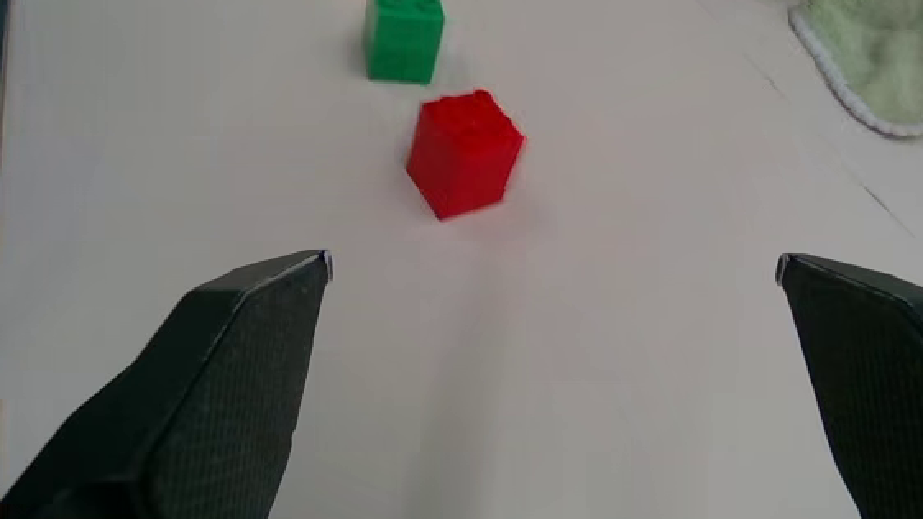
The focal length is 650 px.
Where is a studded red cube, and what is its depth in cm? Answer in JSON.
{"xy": [465, 142], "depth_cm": 24.0}
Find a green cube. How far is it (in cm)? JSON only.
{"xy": [403, 13], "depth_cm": 28.2}
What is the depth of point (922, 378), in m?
0.067
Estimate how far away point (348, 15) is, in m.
0.331
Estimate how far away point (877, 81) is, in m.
0.437
